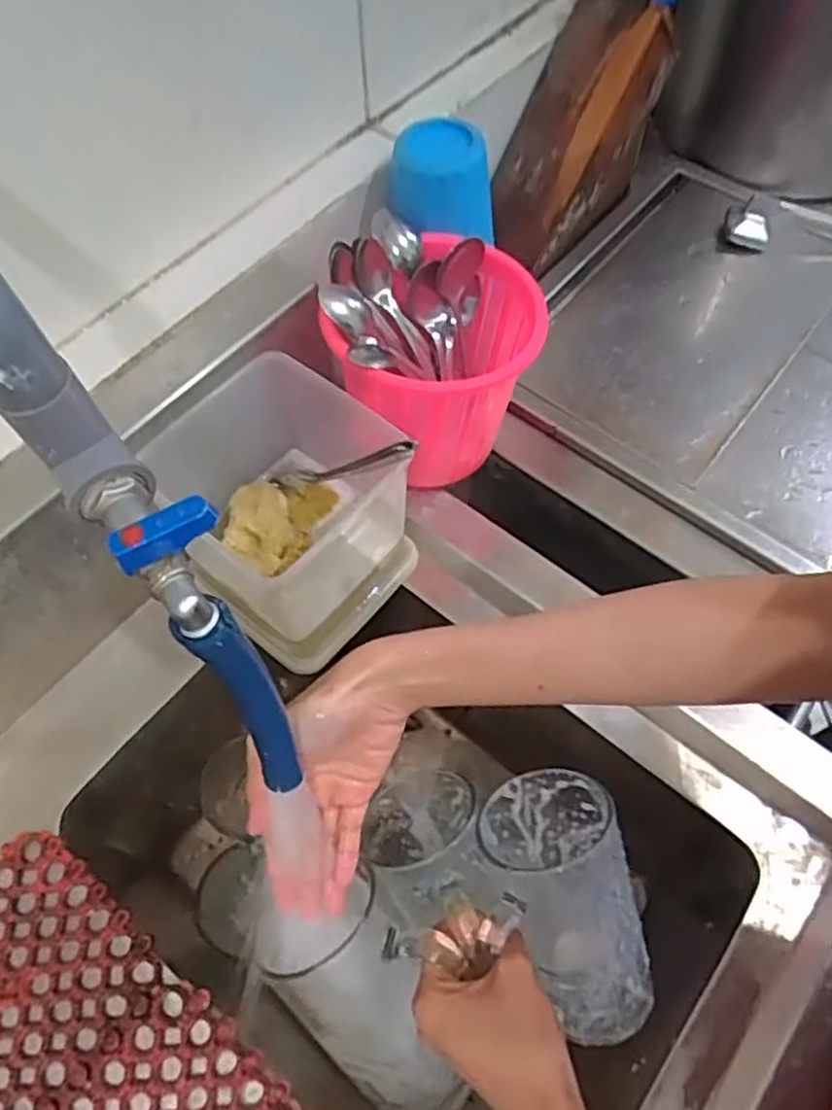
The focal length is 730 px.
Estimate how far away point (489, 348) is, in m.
0.513
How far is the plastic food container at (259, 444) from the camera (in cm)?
53.7
